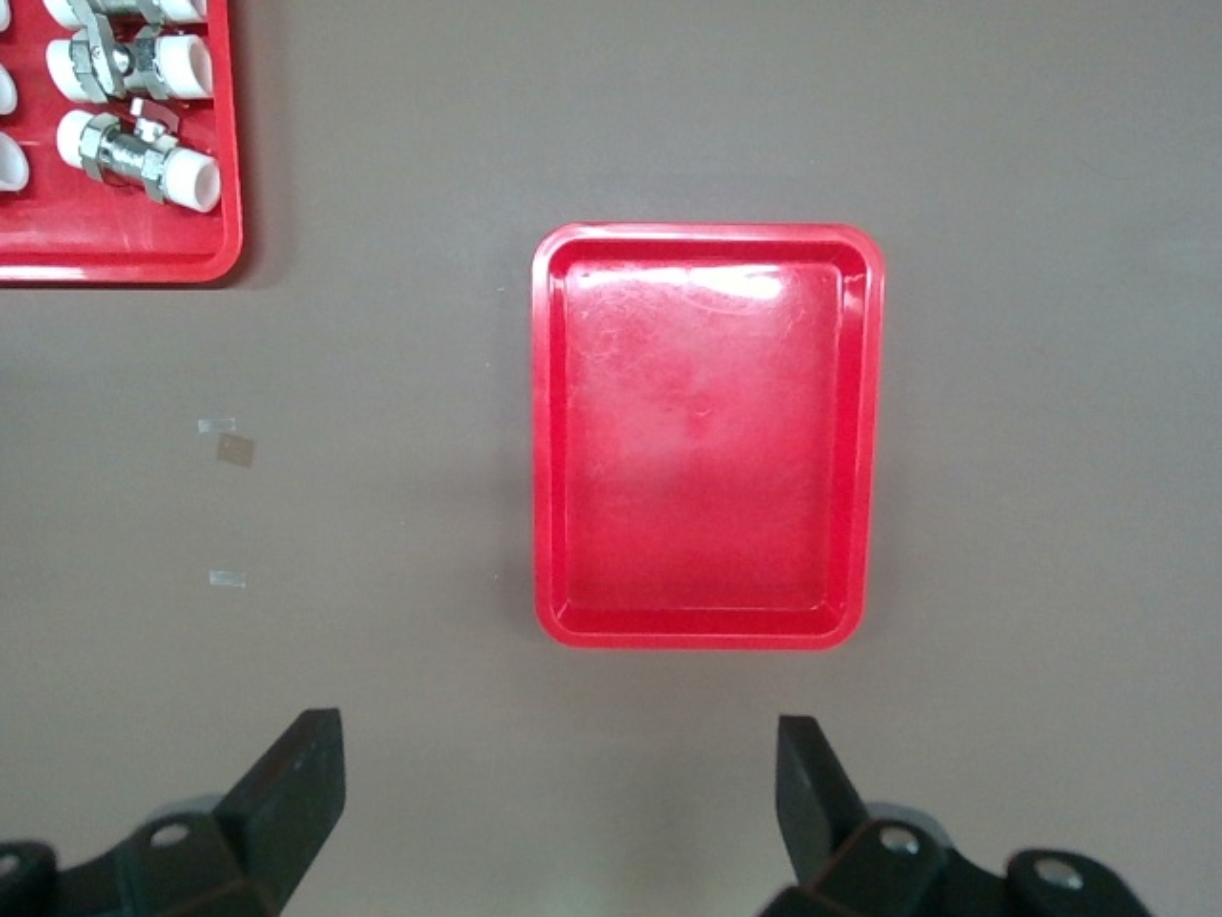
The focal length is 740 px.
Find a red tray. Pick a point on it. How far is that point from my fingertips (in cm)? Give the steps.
Where the fingertips would meet: at (567, 730), depth ≈ 16.4 cm
Red tray: at (707, 354), depth ≈ 58.6 cm
Forward = object depth - fingertip depth = 58.6 - 16.4 = 42.2 cm
Right of the fingertips ≈ 8.3 cm
Down from the fingertips ≈ -14.4 cm
Straight-line distance = √(forward² + right² + down²) = √(42.2² + 8.3² + (-14.4)²) = 45.4 cm
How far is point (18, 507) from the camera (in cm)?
61.6
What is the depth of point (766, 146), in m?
0.560
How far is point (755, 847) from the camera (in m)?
0.658
